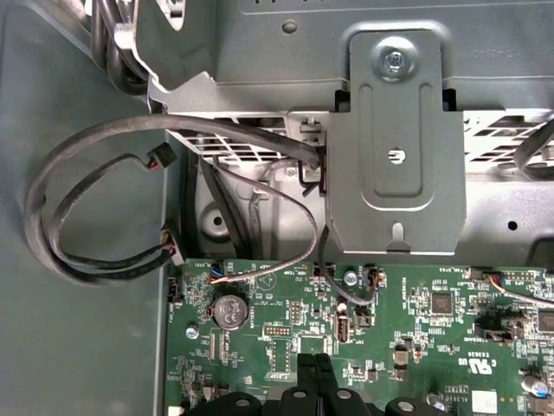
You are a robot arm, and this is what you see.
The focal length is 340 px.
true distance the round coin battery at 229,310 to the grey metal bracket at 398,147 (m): 0.13
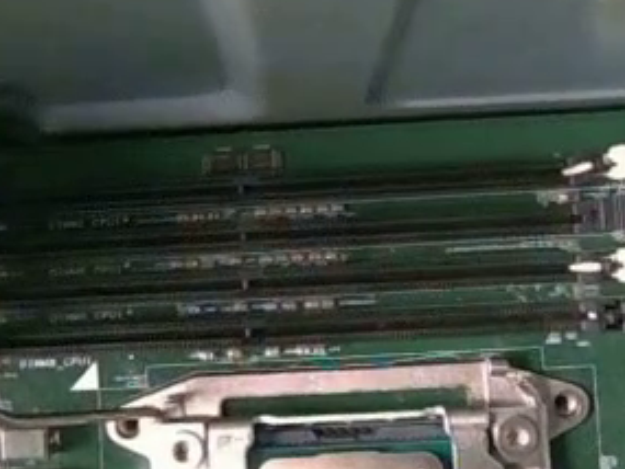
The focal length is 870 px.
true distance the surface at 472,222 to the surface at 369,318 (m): 0.03
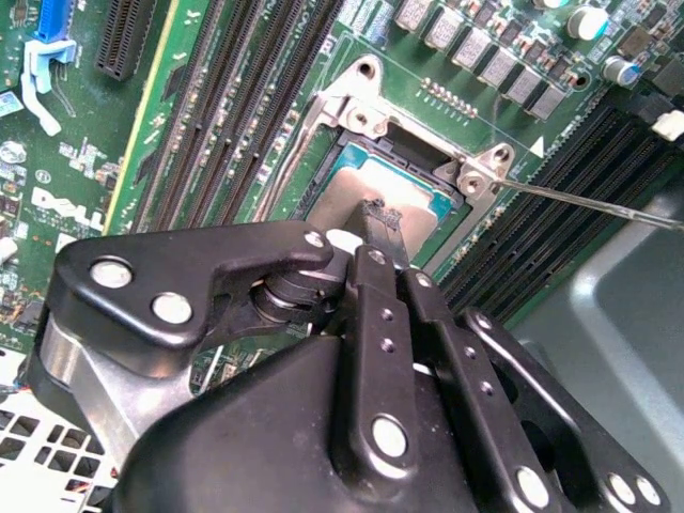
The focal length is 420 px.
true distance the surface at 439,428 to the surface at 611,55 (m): 0.13
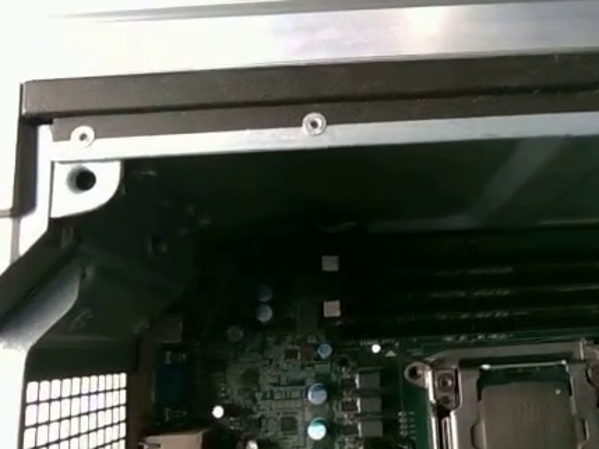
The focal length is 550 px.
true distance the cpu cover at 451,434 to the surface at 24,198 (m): 0.19
